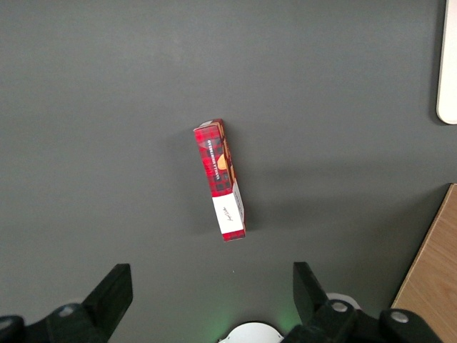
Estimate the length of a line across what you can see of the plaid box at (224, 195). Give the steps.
Real size ≈ 21.4 cm
Edge pixels: (207, 122), (234, 238)
Apparent size = √((234 - 207)² + (238 - 122)²) = 119 px
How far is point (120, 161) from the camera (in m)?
0.579
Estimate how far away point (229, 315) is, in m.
0.683
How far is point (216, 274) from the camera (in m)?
0.651
